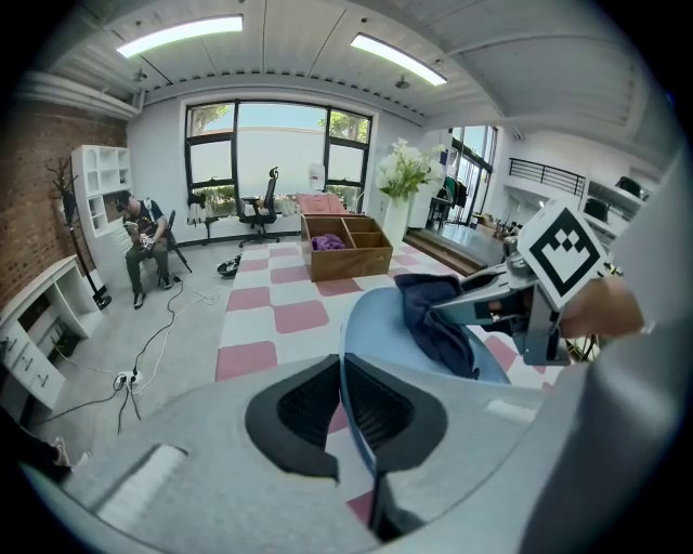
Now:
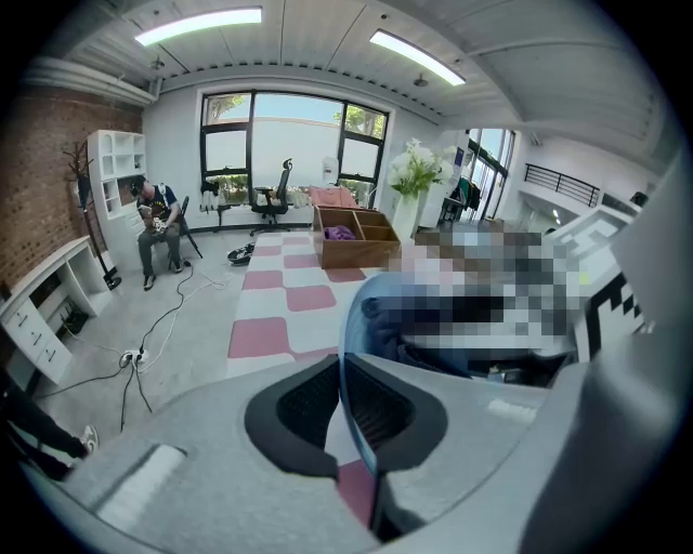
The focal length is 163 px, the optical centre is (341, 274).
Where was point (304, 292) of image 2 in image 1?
[293, 309]
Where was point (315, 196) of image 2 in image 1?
[303, 203]
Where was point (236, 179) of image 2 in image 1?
[223, 190]
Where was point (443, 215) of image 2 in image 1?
[431, 215]
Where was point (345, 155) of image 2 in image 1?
[331, 161]
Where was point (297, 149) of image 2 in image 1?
[282, 157]
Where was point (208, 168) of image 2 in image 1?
[194, 180]
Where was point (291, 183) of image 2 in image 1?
[279, 191]
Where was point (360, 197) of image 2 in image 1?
[348, 202]
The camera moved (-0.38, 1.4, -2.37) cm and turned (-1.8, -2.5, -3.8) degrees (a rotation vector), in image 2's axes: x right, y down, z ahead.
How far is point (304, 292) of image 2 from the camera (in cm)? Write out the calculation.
Match in image 1: (293, 309)
Lens distortion: small
With the camera's turn undone = (293, 309) rotated by (1.8, 2.5, 3.8) degrees = (299, 300)
Disparity in y = 300 - 292 = 8 px, too small to triangulate
Estimated depth ≈ 29.3 cm
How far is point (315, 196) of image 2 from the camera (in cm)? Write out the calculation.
Match in image 1: (303, 203)
Lens distortion: small
With the camera's turn undone = (303, 203) rotated by (1.8, 2.5, 3.8) degrees = (315, 195)
Disparity in y = 195 - 196 = -1 px, too small to triangulate
Estimated depth ≈ 196.7 cm
